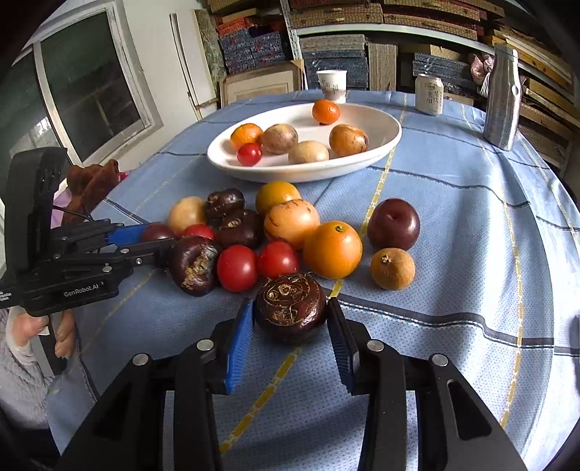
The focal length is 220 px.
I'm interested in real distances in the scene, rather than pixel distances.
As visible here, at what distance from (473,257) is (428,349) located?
0.084 metres

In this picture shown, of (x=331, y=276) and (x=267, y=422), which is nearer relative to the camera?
(x=267, y=422)

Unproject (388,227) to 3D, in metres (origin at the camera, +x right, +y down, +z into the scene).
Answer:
(0.062, -0.013, 0.135)

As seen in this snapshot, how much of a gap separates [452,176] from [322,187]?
0.525ft

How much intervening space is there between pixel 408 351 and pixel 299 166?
0.160 metres

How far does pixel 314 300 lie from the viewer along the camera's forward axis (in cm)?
11.3

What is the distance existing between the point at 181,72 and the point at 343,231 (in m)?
1.660

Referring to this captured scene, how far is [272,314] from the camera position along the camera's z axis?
0.111 m

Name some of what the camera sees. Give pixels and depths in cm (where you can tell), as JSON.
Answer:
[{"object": "tabletop", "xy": [452, 253], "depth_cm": 14.1}, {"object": "dark water chestnut", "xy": [290, 308]}, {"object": "dark fruit", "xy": [157, 232], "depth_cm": 17.1}]

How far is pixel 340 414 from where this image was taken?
8.8 centimetres

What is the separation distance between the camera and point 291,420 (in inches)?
3.55

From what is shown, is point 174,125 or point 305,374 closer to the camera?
point 305,374

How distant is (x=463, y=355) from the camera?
0.088m

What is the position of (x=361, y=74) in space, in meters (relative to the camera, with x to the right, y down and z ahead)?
(0.410, -1.022, 0.980)

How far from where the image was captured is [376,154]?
0.601 ft

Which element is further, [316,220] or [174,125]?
[174,125]

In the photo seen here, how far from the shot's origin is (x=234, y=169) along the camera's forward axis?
0.664 feet

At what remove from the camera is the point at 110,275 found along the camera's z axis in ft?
0.340
